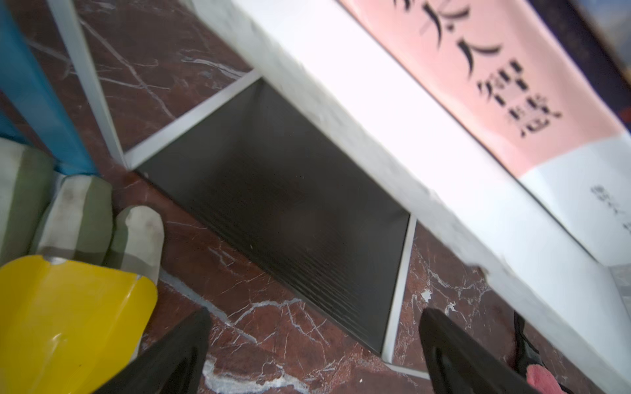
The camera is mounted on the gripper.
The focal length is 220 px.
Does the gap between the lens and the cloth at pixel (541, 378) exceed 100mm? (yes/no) Yes.
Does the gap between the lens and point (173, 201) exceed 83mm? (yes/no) Yes.
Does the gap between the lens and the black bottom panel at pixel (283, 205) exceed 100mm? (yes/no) Yes.
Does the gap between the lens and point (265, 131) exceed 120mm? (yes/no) Yes.
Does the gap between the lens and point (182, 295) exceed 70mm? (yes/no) Yes.
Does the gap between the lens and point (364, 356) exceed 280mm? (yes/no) No.
